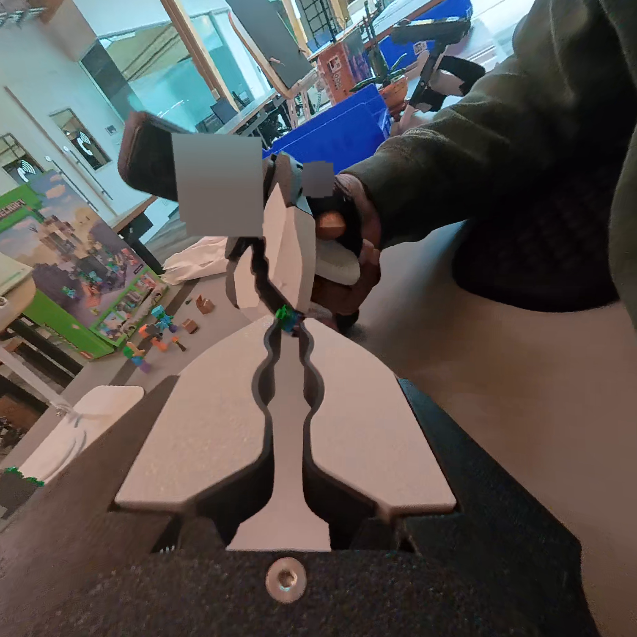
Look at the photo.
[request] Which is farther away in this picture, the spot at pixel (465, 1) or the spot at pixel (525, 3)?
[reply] The spot at pixel (525, 3)
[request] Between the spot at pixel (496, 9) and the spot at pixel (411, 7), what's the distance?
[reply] ~2.02 m
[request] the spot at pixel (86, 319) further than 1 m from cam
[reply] No
